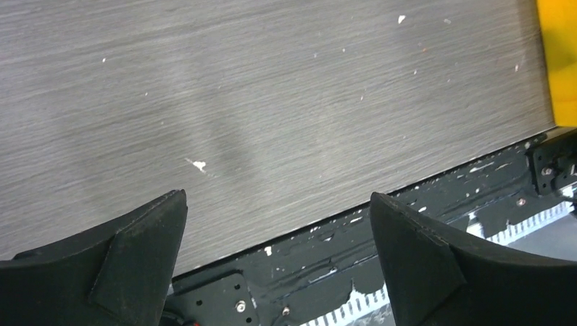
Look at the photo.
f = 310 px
Could you check which is nearer to the camera, the surface at column 19, row 72 or the surface at column 562, row 172? Reply in plain English.
Between the surface at column 19, row 72 and the surface at column 562, row 172, the lens is nearest to the surface at column 19, row 72.
Given the surface at column 232, row 124 and the surface at column 173, row 196, return the one closer to the camera. Reply in plain English.
The nearer to the camera, of the surface at column 232, row 124 and the surface at column 173, row 196, is the surface at column 173, row 196.
I'd like to know which is nearer the camera: the surface at column 299, row 5 or the surface at column 75, row 188. Reply in plain English.
Of the surface at column 299, row 5 and the surface at column 75, row 188, nearest the camera position is the surface at column 75, row 188.
